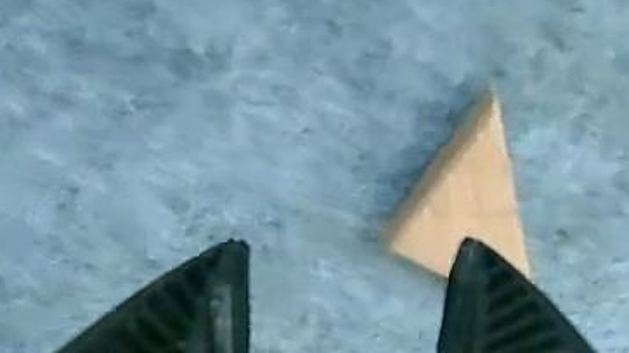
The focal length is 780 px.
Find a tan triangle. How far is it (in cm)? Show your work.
Location: (465, 198)
Endpoints: (401, 205), (513, 184)
Span in the image = √((513 − 401)² + (205 − 184)²) = 114 px
Physical span ≈ 2.1 cm
Depth = focal length × physical span / span in the image = 780 × 2.1 / 114 = 14.4 cm
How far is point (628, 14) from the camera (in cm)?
13.5
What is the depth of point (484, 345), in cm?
9.9
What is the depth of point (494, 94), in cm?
14.1
